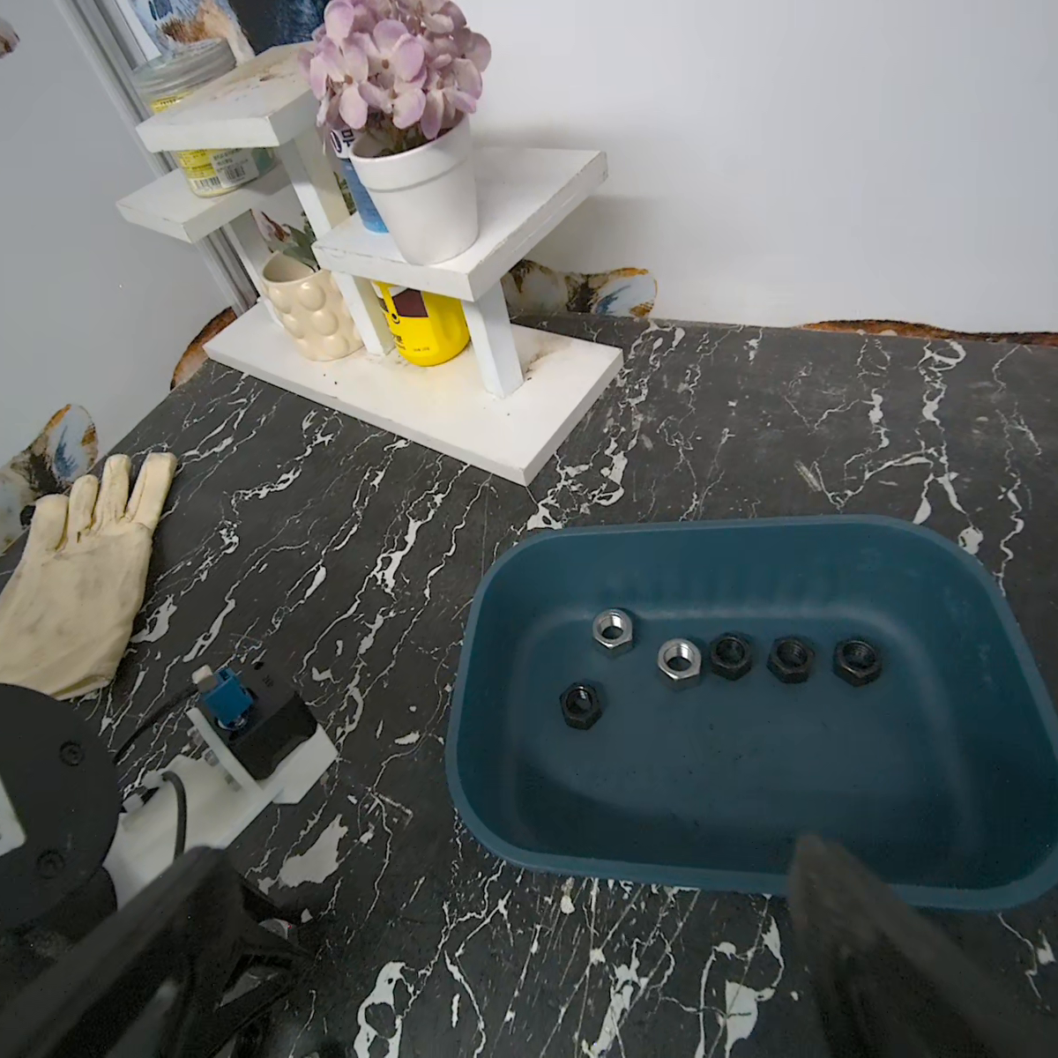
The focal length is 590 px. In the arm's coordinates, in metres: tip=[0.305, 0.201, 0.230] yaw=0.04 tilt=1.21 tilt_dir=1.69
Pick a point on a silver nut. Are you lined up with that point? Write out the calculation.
Silver nut: at (678, 655)
Going straight down, the gripper lands at: (628, 1022)
Error right in the picture ≈ 0.048 m
Error up in the picture ≈ 0.155 m
Picture right, in the arm's axes = (cos(yaw), sin(yaw)) = (cos(0.04), sin(0.04)) = (0.999, 0.040)
Picture up, in the arm's axes = (-sin(yaw), cos(yaw)) = (-0.040, 0.999)
Move = error right · picture right + error up · picture up = 0.048 · (0.999, 0.040) + 0.155 · (-0.040, 0.999) = (0.042, 0.157) m
Target = tip + move = (0.305, 0.201) + (0.042, 0.157) = (0.347, 0.358) m
Length of the move = √(0.042² + 0.157²) = 0.163 m
Lined up (within 0.02 m)? 0.163 ≥ 0.02, so no
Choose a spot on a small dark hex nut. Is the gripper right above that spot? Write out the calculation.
Small dark hex nut: at (790, 651)
Going straight down, the gripper lands at: (628, 1022)
Error right in the picture ≈ 0.108 m
Error up in the picture ≈ 0.149 m
Picture right, in the arm's axes = (cos(yaw), sin(yaw)) = (cos(0.04), sin(0.04)) = (0.999, 0.040)
Picture up, in the arm's axes = (-sin(yaw), cos(yaw)) = (-0.040, 0.999)
Move = error right · picture right + error up · picture up = 0.108 · (0.999, 0.040) + 0.149 · (-0.040, 0.999) = (0.102, 0.153) m
Target = tip + move = (0.305, 0.201) + (0.102, 0.153) = (0.407, 0.354) m
Length of the move = √(0.102² + 0.153²) = 0.184 m
Lined up (within 0.02 m)? 0.184 ≥ 0.02, so no
